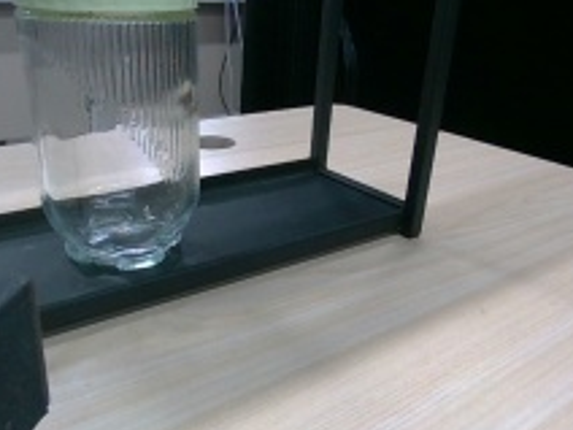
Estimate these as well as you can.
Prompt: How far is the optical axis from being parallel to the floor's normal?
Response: 68°

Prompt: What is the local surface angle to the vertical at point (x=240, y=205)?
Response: 89°

